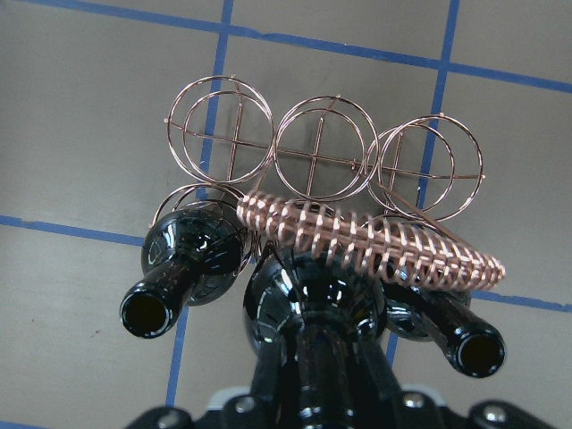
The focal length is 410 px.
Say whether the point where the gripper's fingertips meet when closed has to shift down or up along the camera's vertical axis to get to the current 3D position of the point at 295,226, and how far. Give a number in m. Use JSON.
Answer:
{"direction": "up", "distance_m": 0.055}

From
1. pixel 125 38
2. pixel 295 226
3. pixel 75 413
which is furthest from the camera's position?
pixel 75 413

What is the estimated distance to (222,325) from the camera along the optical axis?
46.2 cm

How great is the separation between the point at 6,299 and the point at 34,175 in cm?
14.4

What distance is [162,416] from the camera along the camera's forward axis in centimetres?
10.6

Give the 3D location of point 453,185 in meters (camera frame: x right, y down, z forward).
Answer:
(0.176, -0.029, 0.449)

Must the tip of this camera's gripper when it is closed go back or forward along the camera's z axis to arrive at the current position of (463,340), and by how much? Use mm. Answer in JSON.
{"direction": "forward", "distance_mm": 47}

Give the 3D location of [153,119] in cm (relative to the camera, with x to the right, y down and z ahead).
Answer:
(-14.7, -9.9, 44.0)

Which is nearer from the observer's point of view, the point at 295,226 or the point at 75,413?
the point at 295,226

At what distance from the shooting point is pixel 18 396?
46.8 cm

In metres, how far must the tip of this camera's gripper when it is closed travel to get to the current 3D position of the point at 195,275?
0.114

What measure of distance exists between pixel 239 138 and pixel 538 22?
13.36 inches

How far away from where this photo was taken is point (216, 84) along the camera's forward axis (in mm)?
437

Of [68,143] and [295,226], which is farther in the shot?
[68,143]

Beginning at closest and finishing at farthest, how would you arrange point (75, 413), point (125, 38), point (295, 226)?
point (295, 226) < point (125, 38) < point (75, 413)

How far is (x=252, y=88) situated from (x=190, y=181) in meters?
0.143

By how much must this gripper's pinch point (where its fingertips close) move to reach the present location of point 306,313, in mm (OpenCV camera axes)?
(-5, -17, 15)

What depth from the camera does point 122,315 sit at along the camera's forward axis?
0.663 ft

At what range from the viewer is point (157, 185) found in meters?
0.447

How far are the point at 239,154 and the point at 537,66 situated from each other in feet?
1.090

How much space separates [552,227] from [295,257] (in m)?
0.386

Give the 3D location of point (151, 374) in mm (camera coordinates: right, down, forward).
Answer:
(-158, 184, 467)

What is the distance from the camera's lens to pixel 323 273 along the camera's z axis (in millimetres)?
187

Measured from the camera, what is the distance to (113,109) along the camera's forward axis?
43.9 centimetres

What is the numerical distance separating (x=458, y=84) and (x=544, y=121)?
104 millimetres

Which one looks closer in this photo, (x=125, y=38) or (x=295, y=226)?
(x=295, y=226)

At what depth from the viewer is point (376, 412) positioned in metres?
0.109
